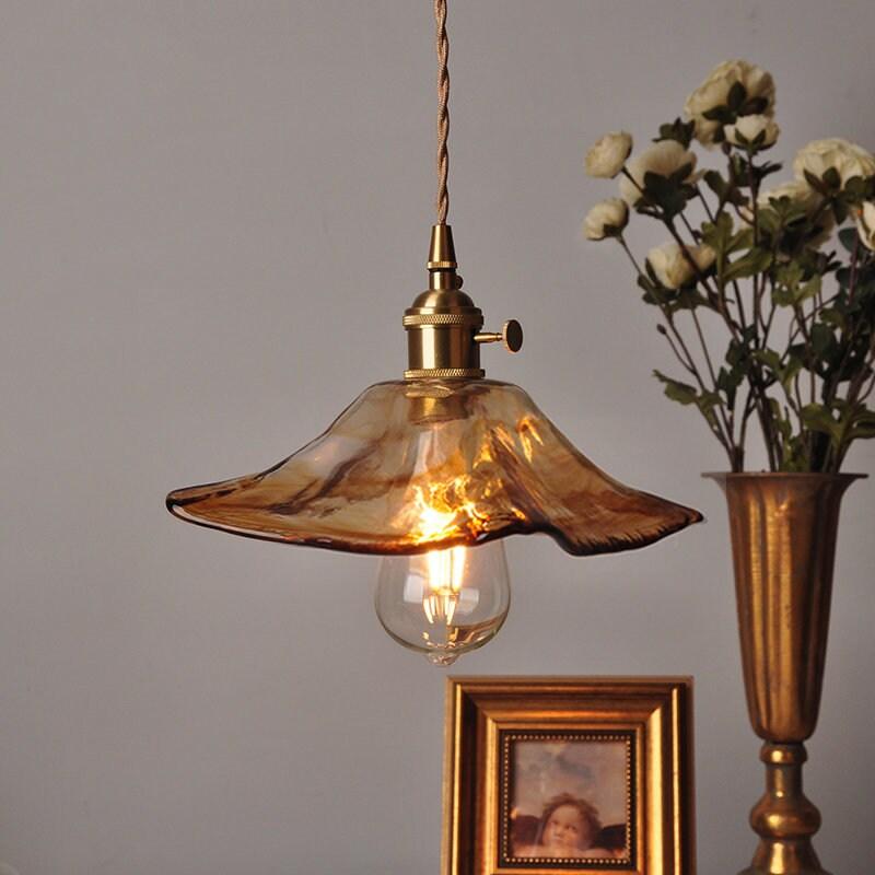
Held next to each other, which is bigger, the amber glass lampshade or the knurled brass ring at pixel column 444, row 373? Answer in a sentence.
Between the knurled brass ring at pixel column 444, row 373 and the amber glass lampshade, the bigger item is the amber glass lampshade.
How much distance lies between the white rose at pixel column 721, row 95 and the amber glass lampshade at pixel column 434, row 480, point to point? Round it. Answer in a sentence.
The straight-line distance between the white rose at pixel column 721, row 95 and the amber glass lampshade at pixel column 434, row 480 is 37 centimeters.
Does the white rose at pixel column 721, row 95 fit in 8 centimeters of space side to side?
Yes
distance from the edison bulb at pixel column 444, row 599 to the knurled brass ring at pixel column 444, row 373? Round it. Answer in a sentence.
From the edison bulb at pixel column 444, row 599 to the knurled brass ring at pixel column 444, row 373 it is 14 centimeters.
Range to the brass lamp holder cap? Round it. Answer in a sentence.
The brass lamp holder cap lies at roughly 89 centimeters from the camera.
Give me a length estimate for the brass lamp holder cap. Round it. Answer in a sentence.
Measured end to end, the brass lamp holder cap is approximately 7 centimeters.
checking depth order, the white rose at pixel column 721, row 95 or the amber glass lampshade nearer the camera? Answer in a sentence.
Between the amber glass lampshade and the white rose at pixel column 721, row 95, the nearer to the camera turns out to be the amber glass lampshade.
